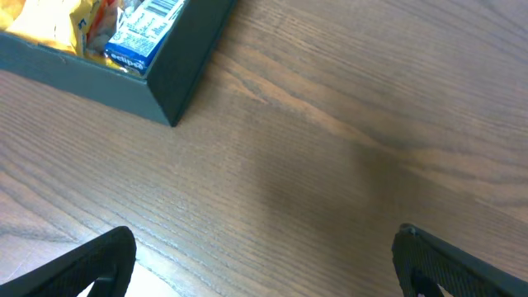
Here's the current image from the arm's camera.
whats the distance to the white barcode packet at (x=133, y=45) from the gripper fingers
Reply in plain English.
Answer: Close to 17.1 cm.
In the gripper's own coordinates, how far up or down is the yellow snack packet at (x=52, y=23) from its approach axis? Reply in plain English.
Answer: Go 7.3 cm up.
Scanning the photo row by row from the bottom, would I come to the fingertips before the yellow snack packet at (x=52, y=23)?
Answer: Yes.
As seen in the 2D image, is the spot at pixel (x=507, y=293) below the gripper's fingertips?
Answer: Yes.
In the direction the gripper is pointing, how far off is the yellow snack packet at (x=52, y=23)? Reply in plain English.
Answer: 13.0 cm in the pointing direction.
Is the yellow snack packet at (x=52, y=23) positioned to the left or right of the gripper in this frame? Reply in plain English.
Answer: Left, judging by the image.
